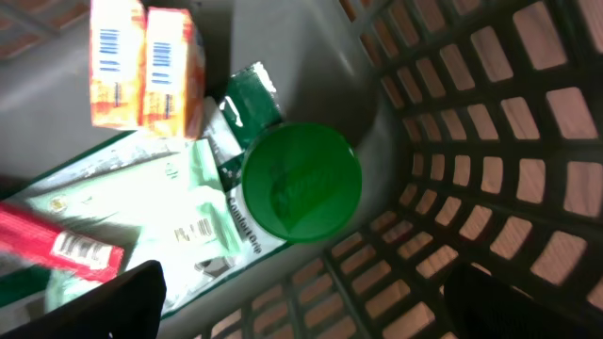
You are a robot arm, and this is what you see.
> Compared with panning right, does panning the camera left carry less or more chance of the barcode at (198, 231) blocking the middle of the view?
more
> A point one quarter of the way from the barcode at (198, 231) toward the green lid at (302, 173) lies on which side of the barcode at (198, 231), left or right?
right
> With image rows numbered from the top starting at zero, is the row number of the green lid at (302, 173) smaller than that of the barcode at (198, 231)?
yes
